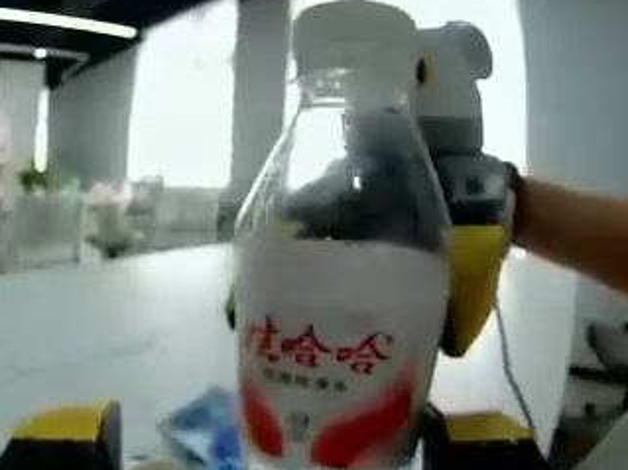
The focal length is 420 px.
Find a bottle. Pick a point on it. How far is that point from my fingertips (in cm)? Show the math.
Where the fingertips would meet: at (258, 391), depth: about 12.4 cm
Bottle: at (339, 288), depth: about 8.1 cm
Ahead = object depth - fingertip depth = 8.1 - 12.4 = -4.3 cm
Right of the fingertips: about 1.7 cm
Down from the fingertips: about -3.9 cm
Straight-line distance = sqrt(ahead^2 + right^2 + down^2) = sqrt((-4.3)^2 + 1.7^2 + (-3.9)^2) = 6.0 cm
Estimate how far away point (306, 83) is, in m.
0.10
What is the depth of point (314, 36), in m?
0.10
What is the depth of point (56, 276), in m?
0.98
